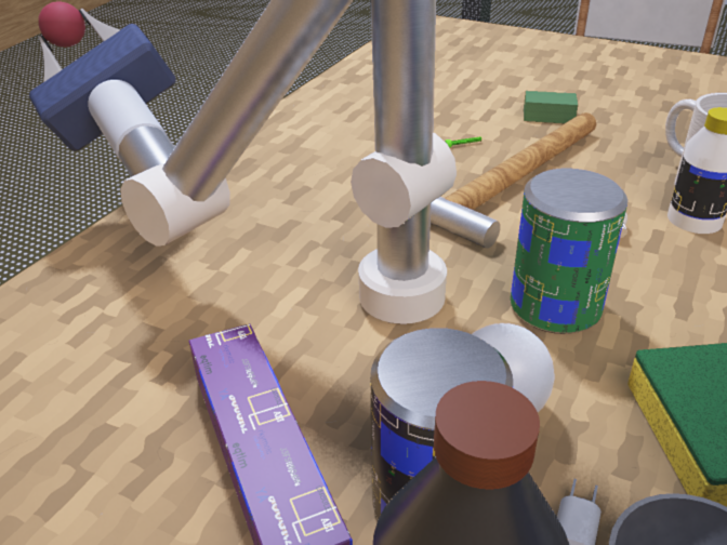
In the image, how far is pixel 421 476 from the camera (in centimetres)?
23.1

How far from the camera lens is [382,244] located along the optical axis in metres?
0.55

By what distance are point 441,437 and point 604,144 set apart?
69.8cm

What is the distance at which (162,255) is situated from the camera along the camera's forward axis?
25.70 inches

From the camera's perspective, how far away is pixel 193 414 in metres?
0.50

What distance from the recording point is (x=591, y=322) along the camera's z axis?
0.55 m

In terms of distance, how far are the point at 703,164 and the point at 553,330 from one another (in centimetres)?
22.6

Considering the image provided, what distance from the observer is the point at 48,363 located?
21.29 inches

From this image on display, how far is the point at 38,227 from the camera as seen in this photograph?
238.1 centimetres

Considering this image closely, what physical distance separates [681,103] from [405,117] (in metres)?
0.40

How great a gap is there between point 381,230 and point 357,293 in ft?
0.26

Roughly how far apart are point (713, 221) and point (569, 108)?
10.18 inches

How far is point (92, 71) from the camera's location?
24.48 inches

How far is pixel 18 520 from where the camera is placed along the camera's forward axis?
0.43 m

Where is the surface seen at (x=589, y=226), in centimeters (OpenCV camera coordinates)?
(15.6, -3.2, 49.3)

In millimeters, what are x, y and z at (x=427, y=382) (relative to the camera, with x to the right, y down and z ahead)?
(33, 56, 363)

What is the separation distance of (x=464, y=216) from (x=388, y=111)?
0.20 m

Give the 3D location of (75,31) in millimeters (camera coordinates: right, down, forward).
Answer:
(-283, -236, 716)
